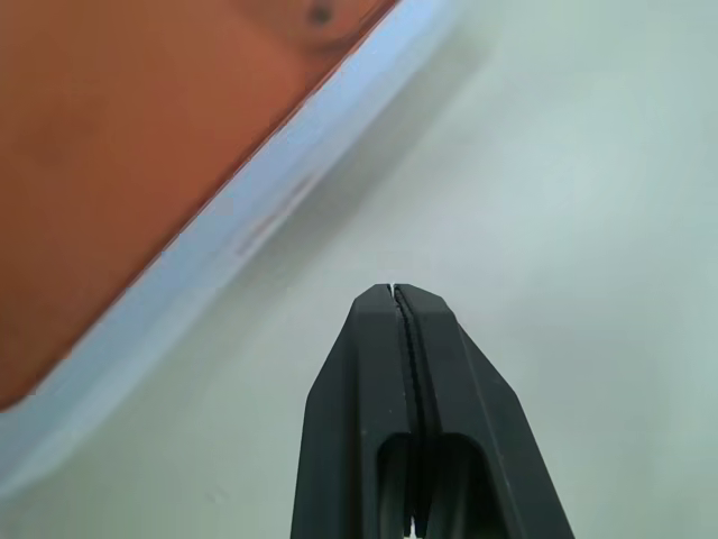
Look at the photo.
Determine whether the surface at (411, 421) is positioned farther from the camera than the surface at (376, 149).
No.
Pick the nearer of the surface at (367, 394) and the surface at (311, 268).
surface at (367, 394)
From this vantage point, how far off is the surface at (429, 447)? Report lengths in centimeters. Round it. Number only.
6
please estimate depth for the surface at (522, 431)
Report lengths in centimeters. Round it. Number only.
6
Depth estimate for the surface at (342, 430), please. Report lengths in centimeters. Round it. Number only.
6
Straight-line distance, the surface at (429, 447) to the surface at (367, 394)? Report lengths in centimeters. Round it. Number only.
1
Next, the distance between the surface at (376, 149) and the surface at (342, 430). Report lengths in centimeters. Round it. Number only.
13
